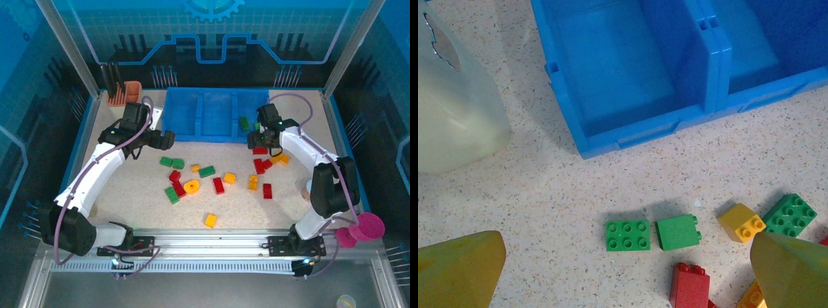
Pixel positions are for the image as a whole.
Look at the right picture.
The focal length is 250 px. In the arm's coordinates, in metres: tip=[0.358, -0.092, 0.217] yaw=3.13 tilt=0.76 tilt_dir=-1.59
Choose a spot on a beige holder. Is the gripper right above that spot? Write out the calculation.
Beige holder: at (456, 109)
Spot straight below the gripper: (625, 233)
Error right in the picture ~ -0.148 m
Error up in the picture ~ 0.103 m
Picture right, in the arm's axes = (cos(yaw), sin(yaw)) = (cos(3.13), sin(3.13)) = (-1.000, 0.012)
Picture up, in the arm's axes = (-sin(yaw), cos(yaw)) = (-0.012, -1.000)
Move = error right * picture right + error up * picture up = -0.148 * (-1.000, 0.012) + 0.103 * (-0.012, -1.000) = (0.147, -0.105) m
Goal = tip + move = (0.358, -0.092) + (0.147, -0.105) = (0.505, -0.197) m
Length of the move = sqrt(0.147**2 + (-0.105)**2) = 0.181 m
Lined up (within 0.02 m)? 0.181 >= 0.02, so no
